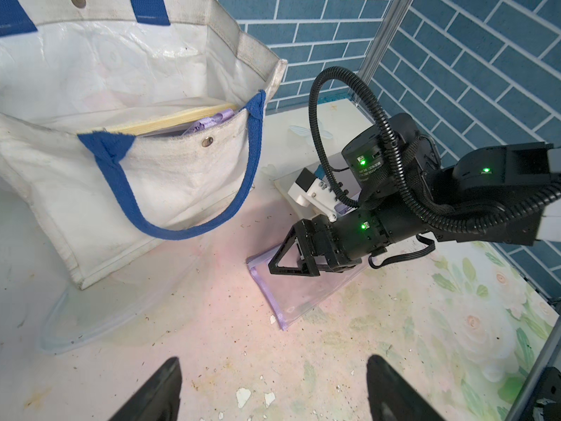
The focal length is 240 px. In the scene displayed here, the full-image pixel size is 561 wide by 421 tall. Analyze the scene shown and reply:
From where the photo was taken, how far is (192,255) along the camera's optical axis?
1.200 feet

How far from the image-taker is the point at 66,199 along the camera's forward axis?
0.696 ft

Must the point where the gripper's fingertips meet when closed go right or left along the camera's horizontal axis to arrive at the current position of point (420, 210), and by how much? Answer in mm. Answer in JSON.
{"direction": "right", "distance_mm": 126}

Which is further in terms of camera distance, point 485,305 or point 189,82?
point 485,305

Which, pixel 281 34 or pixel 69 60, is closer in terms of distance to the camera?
pixel 69 60

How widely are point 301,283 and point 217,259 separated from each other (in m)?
0.14

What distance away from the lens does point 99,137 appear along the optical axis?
169 mm

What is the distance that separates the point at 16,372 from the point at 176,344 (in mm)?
168

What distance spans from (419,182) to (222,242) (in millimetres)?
293

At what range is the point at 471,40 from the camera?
1.844 feet

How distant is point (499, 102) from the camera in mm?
548

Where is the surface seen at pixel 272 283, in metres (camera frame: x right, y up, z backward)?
(-0.013, -0.112, -0.376)

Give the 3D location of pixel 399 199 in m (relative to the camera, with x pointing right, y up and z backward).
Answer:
(0.120, 0.010, -0.242)

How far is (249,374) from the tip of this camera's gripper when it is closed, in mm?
261

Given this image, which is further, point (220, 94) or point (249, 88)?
point (220, 94)

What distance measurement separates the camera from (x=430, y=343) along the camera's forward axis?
394mm

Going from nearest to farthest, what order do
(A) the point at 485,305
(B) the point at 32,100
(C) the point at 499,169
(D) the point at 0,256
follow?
(C) the point at 499,169 → (B) the point at 32,100 → (D) the point at 0,256 → (A) the point at 485,305

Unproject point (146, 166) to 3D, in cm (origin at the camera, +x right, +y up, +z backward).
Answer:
(-12.0, 3.6, -21.0)

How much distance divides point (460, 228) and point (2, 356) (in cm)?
48.6

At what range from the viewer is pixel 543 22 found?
47.8cm

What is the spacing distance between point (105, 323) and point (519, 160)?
45.7cm

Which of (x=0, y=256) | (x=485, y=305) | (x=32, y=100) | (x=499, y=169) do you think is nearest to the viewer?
(x=499, y=169)

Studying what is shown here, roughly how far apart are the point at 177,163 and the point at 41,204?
122 mm

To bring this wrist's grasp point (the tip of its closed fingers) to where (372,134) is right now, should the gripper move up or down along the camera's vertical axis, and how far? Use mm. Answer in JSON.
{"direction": "up", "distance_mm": 121}

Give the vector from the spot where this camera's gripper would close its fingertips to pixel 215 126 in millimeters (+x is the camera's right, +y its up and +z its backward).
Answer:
(-56, 125, -122)

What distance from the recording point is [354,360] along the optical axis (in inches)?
13.63

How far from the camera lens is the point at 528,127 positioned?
519mm
